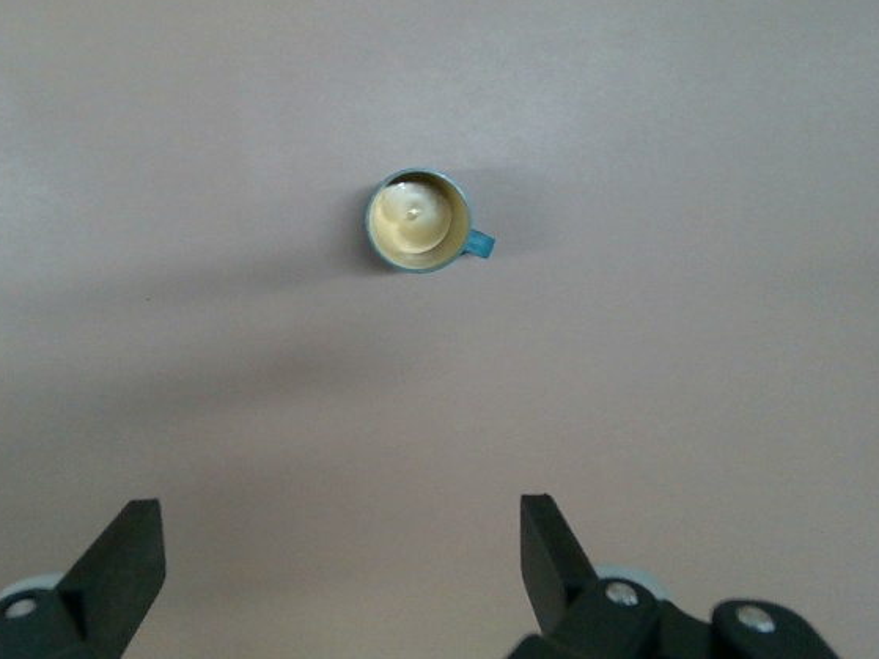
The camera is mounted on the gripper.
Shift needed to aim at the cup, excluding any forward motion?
0.05m to the right and 0.06m up.
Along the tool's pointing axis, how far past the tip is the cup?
0.41m.
